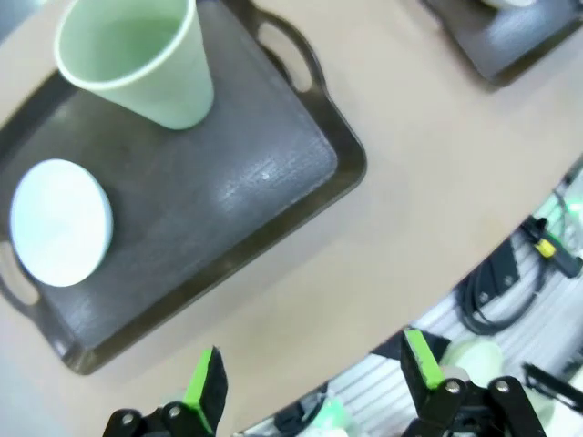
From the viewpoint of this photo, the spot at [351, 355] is 350 millimetres away.
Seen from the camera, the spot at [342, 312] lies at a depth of 346 millimetres.
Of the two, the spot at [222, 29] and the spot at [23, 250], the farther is the spot at [222, 29].
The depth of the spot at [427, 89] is 338 millimetres.
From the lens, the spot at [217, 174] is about 298 millimetres away.
